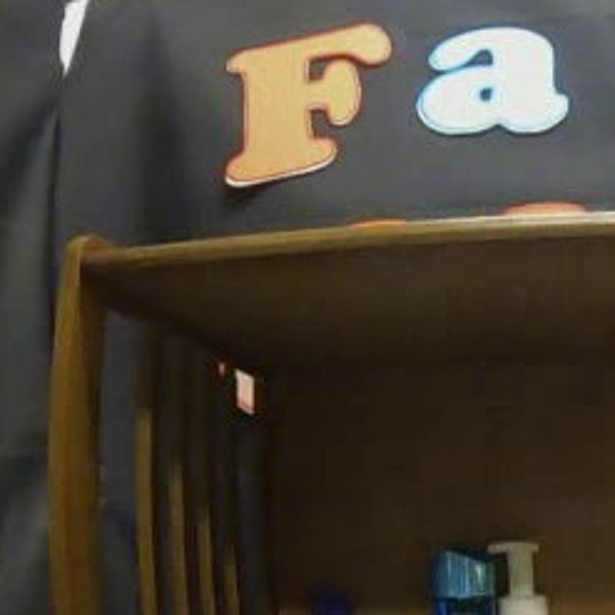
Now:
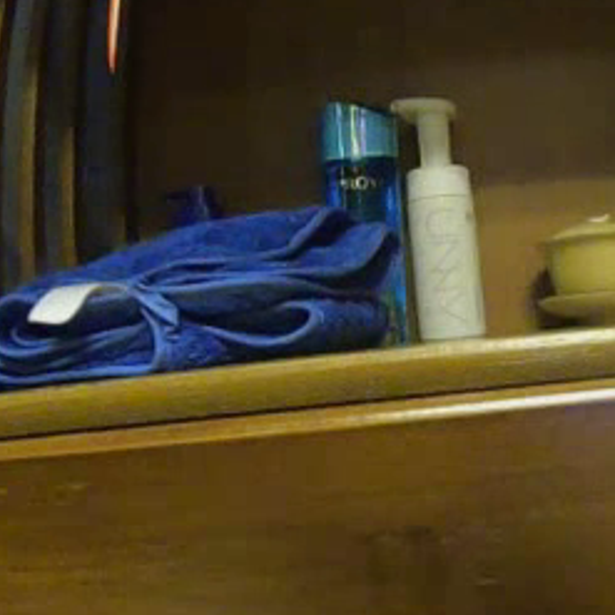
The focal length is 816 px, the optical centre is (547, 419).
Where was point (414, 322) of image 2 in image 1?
out of view
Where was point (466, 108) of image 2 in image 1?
[547, 542]
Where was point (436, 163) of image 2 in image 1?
[523, 593]
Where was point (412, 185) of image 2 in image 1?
[503, 612]
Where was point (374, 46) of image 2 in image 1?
[470, 464]
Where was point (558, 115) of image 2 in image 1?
out of view
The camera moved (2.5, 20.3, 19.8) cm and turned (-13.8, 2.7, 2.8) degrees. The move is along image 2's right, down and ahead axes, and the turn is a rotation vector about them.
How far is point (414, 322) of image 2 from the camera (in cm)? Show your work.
Match in image 1: out of view, so can't triangulate
Depth ≈ 55.9 cm
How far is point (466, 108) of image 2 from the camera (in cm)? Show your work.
Match in image 1: (547, 542)
Lens distortion: too large to triangulate
Depth ≈ 57.1 cm
